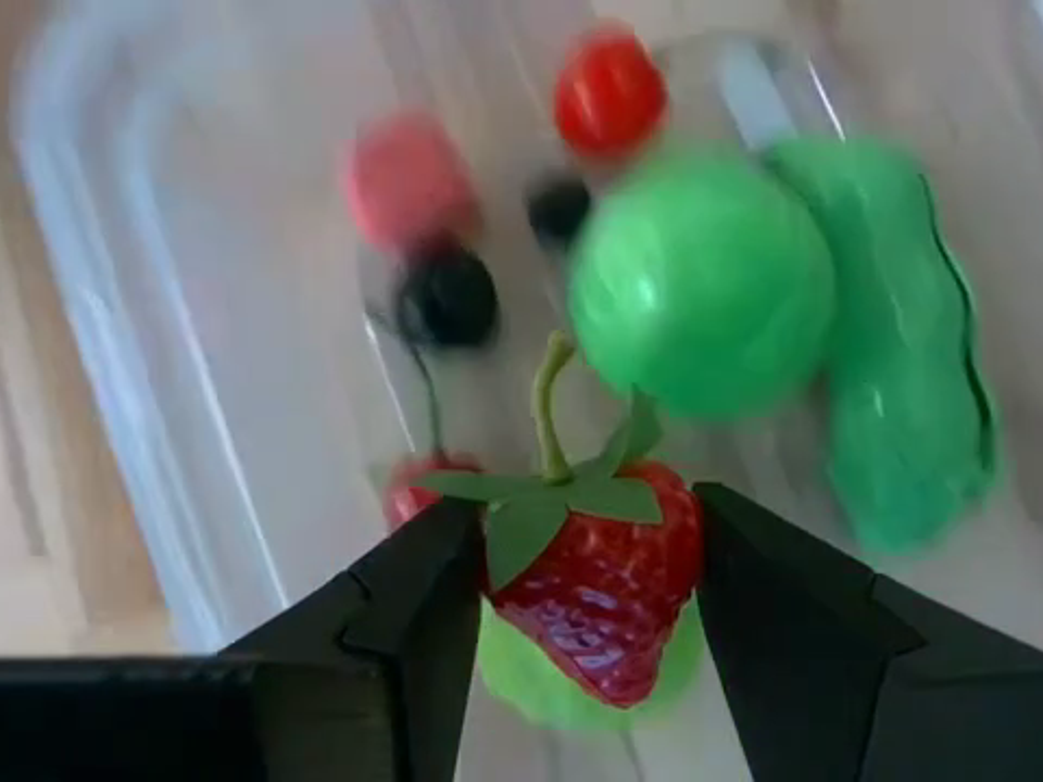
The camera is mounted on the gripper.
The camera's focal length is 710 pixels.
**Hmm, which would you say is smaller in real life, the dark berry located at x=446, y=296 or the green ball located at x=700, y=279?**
the dark berry

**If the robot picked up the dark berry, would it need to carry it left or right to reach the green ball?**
right

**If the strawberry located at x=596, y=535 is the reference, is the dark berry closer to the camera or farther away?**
farther

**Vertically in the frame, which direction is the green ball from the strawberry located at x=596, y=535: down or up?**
up

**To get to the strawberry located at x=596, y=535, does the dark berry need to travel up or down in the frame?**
down

